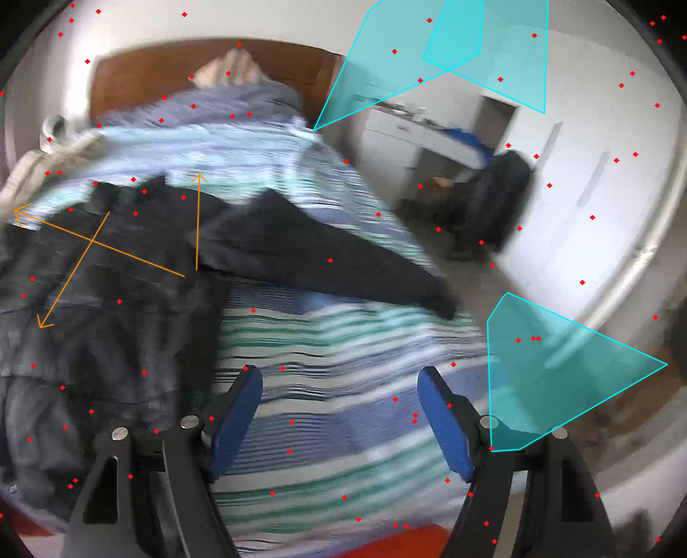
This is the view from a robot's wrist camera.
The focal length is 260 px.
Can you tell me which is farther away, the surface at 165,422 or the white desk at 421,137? the white desk at 421,137
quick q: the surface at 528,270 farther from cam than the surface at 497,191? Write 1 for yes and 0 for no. 1
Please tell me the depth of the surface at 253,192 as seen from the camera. roughly 1.8 feet
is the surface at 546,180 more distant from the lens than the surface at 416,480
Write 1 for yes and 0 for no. 1
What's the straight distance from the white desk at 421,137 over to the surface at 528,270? roughly 4.1 feet
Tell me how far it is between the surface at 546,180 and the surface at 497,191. roughly 1.8 feet
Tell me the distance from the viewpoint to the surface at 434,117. roughly 6.2 feet
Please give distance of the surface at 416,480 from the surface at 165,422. roughly 0.8 feet
